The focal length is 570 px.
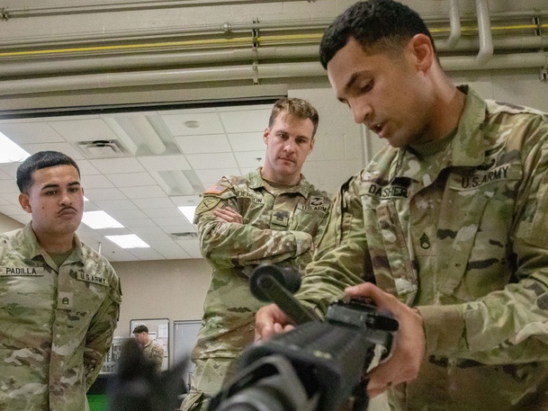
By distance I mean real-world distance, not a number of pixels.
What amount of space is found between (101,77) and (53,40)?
428mm

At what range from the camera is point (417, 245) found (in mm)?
1115

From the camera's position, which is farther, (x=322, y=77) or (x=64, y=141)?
(x=64, y=141)

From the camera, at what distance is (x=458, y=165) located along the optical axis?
1.07m

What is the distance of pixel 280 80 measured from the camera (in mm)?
3631

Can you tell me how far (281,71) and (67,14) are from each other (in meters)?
1.53

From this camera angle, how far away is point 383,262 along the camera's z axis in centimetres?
114

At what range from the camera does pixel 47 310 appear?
2.11 meters

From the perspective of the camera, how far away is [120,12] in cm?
386

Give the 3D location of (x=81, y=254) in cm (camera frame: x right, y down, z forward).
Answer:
(-77, 20, 229)

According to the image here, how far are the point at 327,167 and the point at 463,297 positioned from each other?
2420 mm

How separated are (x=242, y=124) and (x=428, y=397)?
466cm

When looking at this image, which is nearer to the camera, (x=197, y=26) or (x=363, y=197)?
(x=363, y=197)

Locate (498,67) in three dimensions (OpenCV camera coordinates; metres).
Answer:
(1.36, -0.84, 3.49)

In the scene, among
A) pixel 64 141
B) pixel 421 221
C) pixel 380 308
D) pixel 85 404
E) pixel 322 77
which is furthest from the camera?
pixel 64 141

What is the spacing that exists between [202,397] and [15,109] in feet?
8.99

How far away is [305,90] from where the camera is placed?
141 inches

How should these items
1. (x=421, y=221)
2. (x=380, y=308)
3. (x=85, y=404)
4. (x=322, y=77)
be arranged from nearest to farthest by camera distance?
(x=380, y=308) < (x=421, y=221) < (x=85, y=404) < (x=322, y=77)

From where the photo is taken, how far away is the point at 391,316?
0.72 metres

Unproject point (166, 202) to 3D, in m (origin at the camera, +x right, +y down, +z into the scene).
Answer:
(-1.58, -0.04, 8.40)

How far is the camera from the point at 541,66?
348 centimetres

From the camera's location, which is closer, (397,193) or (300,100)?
(397,193)

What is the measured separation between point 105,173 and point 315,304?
635cm
